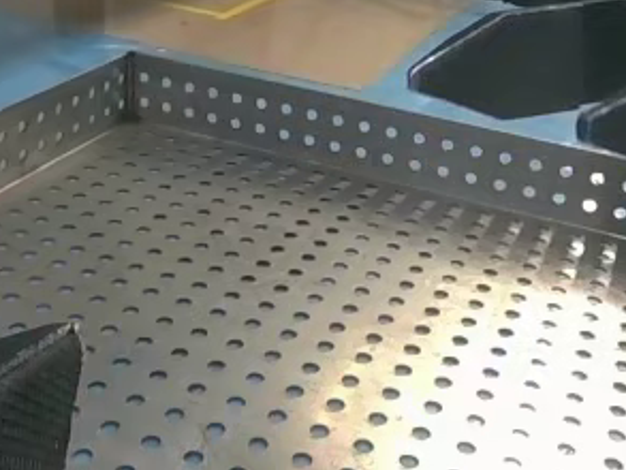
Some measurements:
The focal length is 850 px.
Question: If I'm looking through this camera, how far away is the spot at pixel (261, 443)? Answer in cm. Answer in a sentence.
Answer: The camera sees the spot at pixel (261, 443) at a depth of 25.6 cm.

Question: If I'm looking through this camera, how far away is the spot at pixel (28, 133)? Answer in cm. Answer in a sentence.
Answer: The camera sees the spot at pixel (28, 133) at a depth of 39.4 cm.

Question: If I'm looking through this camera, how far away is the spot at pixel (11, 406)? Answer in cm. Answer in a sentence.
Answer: The camera sees the spot at pixel (11, 406) at a depth of 7.9 cm.

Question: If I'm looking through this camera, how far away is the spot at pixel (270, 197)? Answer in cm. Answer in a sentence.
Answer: The camera sees the spot at pixel (270, 197) at a depth of 40.7 cm.

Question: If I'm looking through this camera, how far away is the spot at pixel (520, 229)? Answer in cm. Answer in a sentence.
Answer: The camera sees the spot at pixel (520, 229) at a depth of 40.3 cm.

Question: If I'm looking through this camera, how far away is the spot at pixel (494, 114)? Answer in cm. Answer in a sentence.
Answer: The camera sees the spot at pixel (494, 114) at a depth of 22.4 cm.

